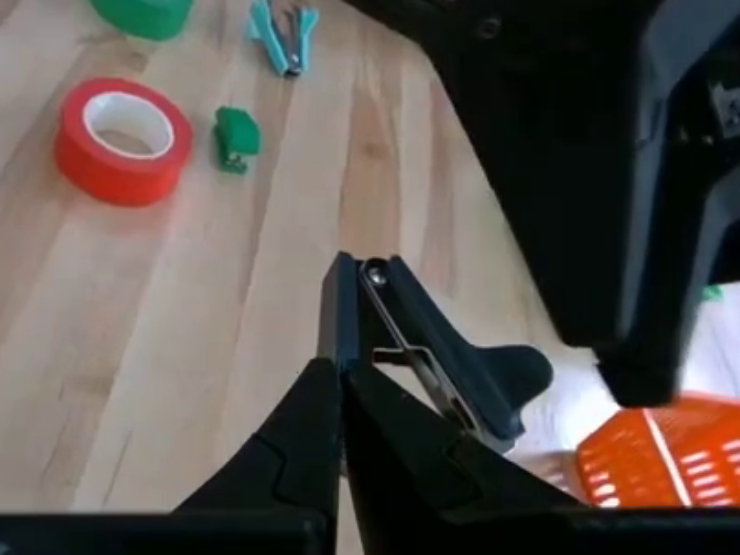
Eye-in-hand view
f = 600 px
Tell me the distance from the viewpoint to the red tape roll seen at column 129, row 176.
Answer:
Roughly 0.272 m from the viewpoint.
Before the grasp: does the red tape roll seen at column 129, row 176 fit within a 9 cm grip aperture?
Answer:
yes
